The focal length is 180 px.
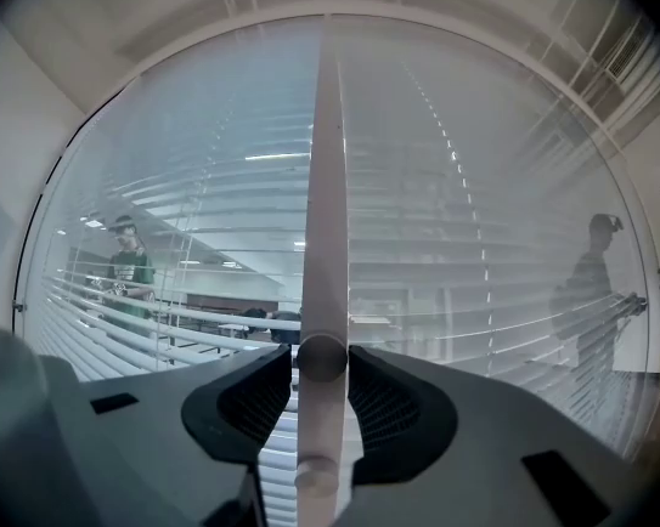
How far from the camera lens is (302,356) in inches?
4.11

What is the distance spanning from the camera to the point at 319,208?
0.13 meters

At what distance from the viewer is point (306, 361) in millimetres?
105

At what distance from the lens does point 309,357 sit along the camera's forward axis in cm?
10.5

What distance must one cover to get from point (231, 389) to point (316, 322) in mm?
64

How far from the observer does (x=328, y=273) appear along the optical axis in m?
0.12

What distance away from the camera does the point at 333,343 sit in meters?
0.11

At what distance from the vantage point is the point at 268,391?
0.08 m

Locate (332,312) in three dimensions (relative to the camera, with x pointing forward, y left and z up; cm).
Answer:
(11.6, -0.2, -3.2)

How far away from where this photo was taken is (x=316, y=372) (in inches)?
4.16

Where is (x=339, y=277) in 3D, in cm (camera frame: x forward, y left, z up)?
(12.2, -0.7, -0.9)

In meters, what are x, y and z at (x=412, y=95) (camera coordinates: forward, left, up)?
(0.215, -0.138, 0.265)

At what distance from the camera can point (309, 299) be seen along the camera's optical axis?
0.384 feet
